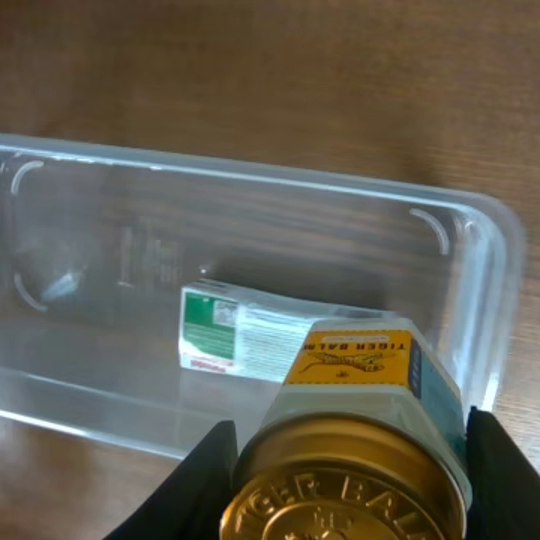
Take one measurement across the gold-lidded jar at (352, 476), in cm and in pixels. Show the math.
Real size ≈ 3.3 cm
Opposite edges: (234, 476), (452, 476)
Apparent size = 452 − 234 = 218 px
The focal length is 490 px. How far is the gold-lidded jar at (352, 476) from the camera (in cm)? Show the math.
Distance = focal length × real size ÷ apparent size = 490 × 3.3 ÷ 218 = 7.4 cm
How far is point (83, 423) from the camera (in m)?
0.350
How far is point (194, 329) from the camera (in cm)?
28.1
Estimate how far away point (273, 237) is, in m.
0.294
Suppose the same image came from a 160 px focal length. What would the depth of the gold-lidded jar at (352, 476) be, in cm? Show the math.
Distance = focal length × real size ÷ apparent size = 160 × 3.3 ÷ 218 = 2.4 cm
